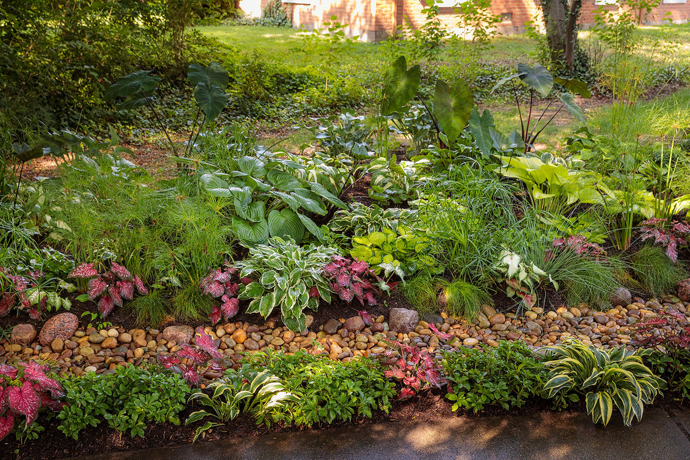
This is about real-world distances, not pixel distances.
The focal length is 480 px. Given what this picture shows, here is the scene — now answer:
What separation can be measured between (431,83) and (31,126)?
21.9 feet

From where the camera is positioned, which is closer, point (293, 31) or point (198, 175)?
point (198, 175)

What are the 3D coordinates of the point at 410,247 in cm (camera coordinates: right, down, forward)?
(41, 11, 302)

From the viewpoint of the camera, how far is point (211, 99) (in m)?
3.71

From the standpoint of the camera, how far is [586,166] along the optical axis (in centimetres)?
419

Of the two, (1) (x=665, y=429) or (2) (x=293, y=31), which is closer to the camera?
(1) (x=665, y=429)

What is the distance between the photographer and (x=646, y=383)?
211 cm

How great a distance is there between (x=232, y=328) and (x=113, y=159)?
1.76 m

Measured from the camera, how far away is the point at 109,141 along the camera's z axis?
3.88 metres

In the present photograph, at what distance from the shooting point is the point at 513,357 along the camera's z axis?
226 cm

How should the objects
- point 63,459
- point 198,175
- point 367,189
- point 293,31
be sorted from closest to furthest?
1. point 63,459
2. point 198,175
3. point 367,189
4. point 293,31

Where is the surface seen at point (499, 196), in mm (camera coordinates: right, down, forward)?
(1106, -241, 3445)

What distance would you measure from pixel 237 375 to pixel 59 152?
105 inches

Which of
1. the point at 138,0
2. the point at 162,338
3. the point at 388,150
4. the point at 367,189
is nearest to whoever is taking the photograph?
the point at 162,338

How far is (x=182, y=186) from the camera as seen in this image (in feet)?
10.6

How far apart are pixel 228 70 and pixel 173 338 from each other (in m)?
6.24

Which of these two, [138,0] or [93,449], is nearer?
[93,449]

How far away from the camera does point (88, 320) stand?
106 inches

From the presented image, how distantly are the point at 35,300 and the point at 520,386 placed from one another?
8.35 ft

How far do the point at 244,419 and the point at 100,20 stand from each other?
6559mm

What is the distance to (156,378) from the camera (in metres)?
2.05

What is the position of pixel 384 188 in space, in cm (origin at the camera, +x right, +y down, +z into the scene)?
(32, -33, 381)

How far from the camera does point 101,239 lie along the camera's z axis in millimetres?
2738
